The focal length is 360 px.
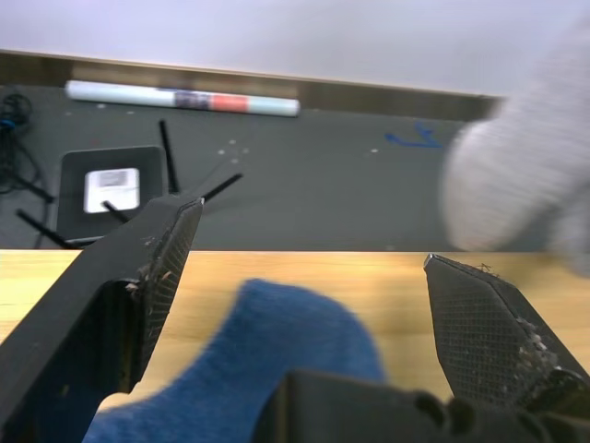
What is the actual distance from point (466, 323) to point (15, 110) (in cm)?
109.5

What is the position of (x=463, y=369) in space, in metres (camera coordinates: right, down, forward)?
(0.037, 0.033, 0.079)

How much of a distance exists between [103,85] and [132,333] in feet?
3.27

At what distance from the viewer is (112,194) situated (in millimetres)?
902

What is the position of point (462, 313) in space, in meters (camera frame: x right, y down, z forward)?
(0.039, 0.022, 0.084)

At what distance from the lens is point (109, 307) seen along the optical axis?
0.06 metres

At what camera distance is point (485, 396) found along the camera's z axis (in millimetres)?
72

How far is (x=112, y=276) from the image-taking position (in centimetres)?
6.0

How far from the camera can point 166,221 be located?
0.07 m

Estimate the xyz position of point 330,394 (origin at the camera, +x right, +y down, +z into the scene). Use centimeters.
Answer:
(0.5, 2.5, 5.1)

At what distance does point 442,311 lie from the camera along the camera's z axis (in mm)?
92

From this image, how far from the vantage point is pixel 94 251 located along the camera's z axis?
0.217ft

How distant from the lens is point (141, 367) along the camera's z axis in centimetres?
6.7

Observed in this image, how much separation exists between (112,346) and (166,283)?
14mm

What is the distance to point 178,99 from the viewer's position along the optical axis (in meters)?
0.93

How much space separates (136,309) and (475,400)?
0.228 feet
